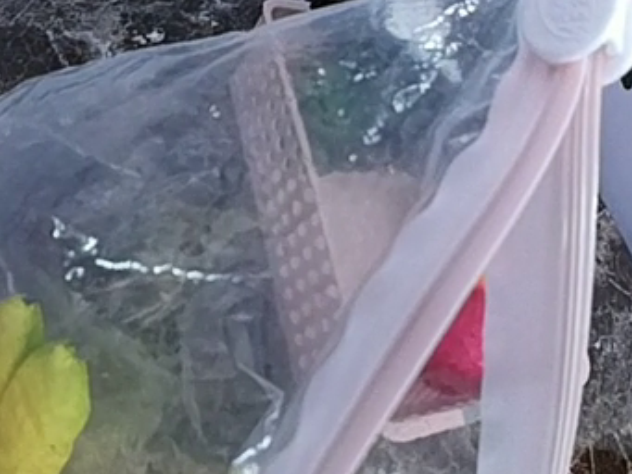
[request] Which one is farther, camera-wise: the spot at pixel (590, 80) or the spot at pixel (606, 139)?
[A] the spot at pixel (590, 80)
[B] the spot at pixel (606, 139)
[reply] B
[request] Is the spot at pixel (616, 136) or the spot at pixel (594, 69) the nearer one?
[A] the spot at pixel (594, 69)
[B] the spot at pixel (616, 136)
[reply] A
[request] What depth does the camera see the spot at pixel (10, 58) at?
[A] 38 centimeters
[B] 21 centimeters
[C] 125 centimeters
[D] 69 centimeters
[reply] A
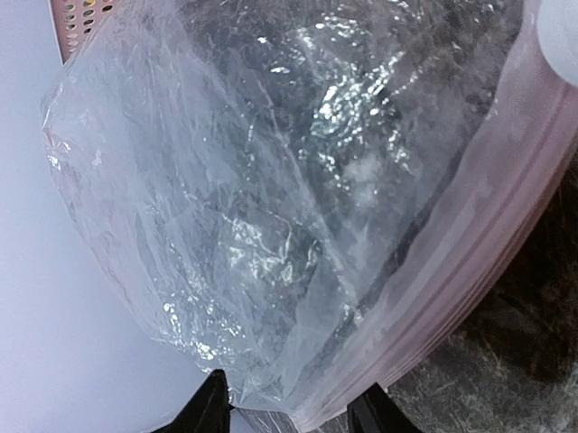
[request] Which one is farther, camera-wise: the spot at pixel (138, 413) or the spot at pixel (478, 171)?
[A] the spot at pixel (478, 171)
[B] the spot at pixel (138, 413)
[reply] B
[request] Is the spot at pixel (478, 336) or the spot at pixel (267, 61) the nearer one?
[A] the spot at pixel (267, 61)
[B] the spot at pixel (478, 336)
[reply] B
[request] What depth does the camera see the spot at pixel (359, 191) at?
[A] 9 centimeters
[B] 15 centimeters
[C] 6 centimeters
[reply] A
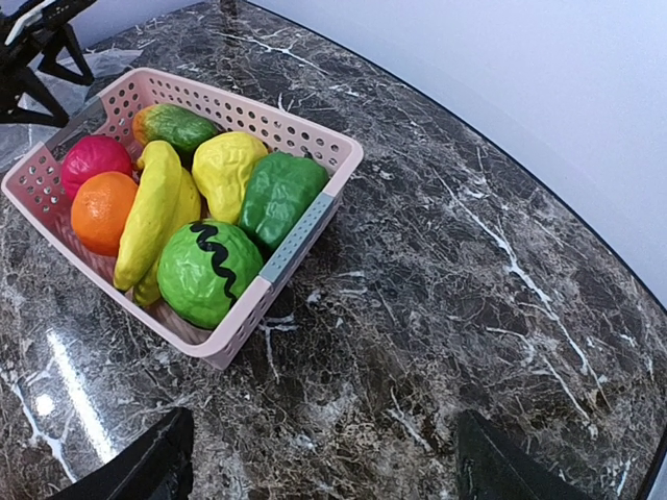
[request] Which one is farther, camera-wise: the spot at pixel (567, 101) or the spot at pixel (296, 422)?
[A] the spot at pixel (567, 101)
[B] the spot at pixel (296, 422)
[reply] A
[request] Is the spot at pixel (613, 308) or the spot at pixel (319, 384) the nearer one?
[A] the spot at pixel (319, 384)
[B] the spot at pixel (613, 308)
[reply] A
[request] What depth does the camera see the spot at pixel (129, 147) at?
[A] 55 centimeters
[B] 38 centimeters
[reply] B
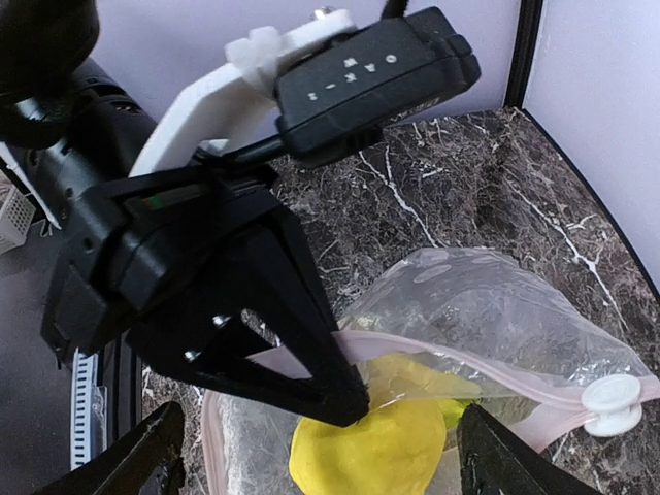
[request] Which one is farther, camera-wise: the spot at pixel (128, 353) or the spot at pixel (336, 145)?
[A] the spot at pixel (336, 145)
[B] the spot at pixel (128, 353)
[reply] B
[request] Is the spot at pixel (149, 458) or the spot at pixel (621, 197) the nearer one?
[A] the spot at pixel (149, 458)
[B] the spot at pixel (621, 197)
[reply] A
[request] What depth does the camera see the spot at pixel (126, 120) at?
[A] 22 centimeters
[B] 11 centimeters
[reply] B
